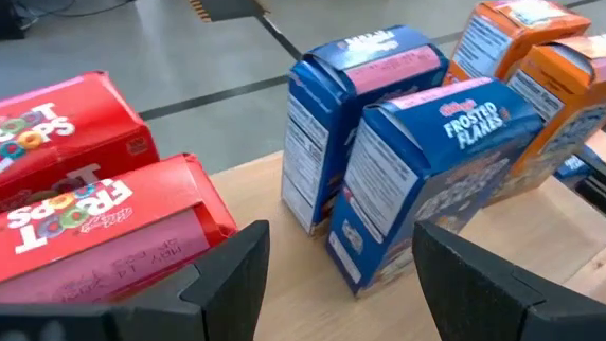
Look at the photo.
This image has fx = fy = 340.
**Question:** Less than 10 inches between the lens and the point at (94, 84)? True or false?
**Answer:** true

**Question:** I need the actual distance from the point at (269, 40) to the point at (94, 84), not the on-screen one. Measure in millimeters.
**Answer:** It's about 2392 millimeters.

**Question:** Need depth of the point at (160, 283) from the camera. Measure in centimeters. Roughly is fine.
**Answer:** It's roughly 7 centimeters from the lens.

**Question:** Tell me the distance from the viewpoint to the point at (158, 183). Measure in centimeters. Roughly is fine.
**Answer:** It's 10 centimeters away.

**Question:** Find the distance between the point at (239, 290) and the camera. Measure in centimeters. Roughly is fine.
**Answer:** 8 centimeters from the camera.

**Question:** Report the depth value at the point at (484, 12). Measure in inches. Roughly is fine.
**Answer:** The camera is 9 inches from the point at (484, 12).

